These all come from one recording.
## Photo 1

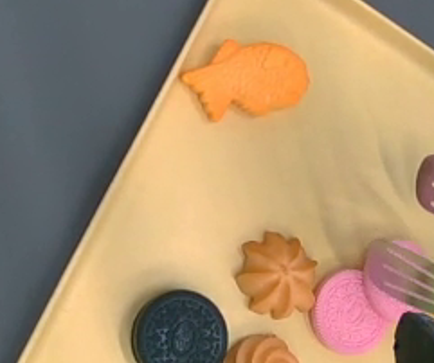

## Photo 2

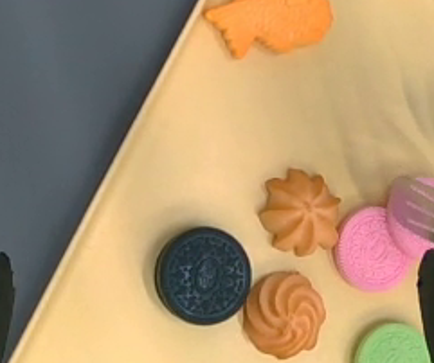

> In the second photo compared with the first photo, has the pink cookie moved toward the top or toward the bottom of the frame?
toward the top
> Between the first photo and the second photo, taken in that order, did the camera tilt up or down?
down
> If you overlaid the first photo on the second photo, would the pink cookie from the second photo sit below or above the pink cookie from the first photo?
above
